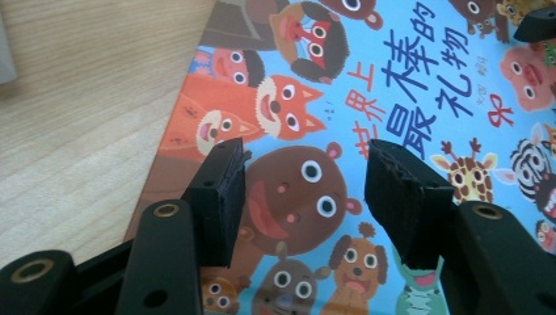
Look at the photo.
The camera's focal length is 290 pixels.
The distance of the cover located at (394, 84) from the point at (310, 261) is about 0.100 meters.
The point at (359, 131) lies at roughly 0.135 meters from the camera.
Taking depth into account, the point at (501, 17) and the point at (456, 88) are 0.087 meters apart.
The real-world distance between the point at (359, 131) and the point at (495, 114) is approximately 0.102 meters.
